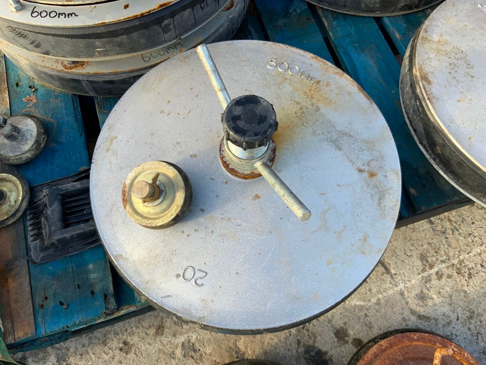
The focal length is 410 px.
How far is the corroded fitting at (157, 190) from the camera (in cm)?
56.5
